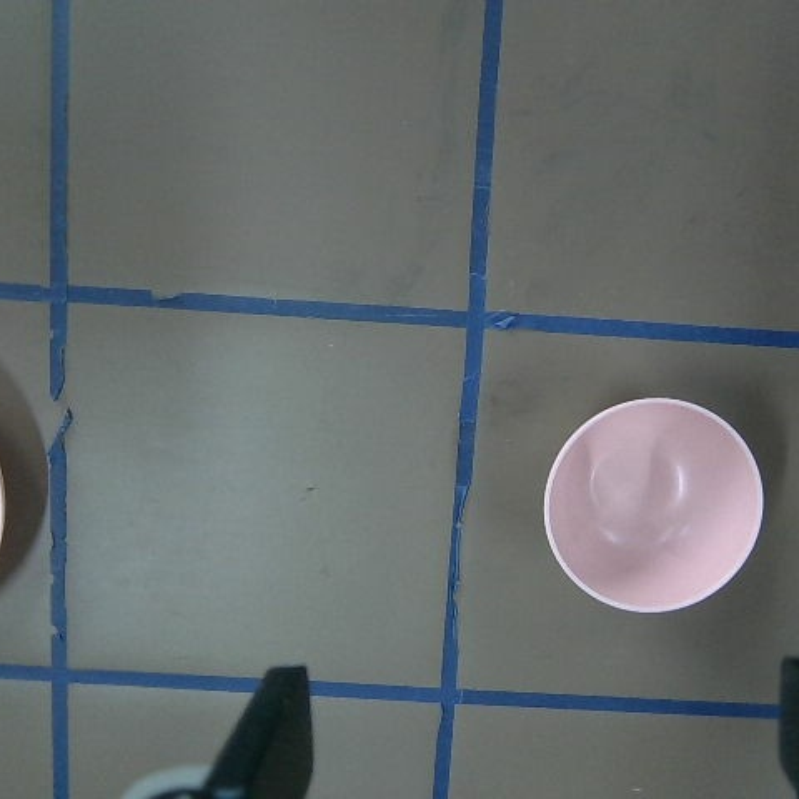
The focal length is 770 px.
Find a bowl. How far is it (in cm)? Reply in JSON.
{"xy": [655, 491], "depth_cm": 47.2}
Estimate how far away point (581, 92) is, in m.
0.439
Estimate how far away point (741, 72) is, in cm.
43.9
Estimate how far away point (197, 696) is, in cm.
48.6
